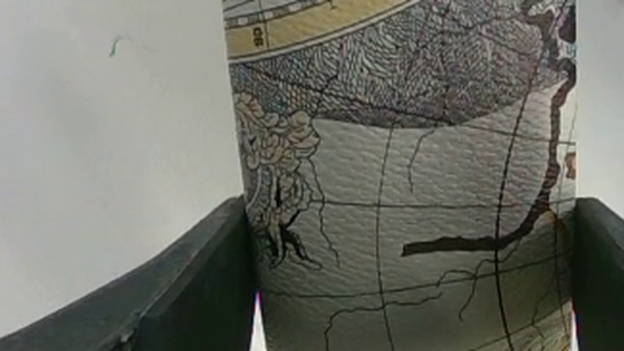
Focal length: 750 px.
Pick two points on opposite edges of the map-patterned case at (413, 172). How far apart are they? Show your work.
Real size: about 5.7 cm
Opposite edges: (246, 185), (575, 160)
Apparent size = sqrt((575 - 246)^2 + (185 - 160)^2) = 330 px
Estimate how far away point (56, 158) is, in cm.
28.3
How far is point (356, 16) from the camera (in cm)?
11.4
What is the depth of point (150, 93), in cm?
30.3
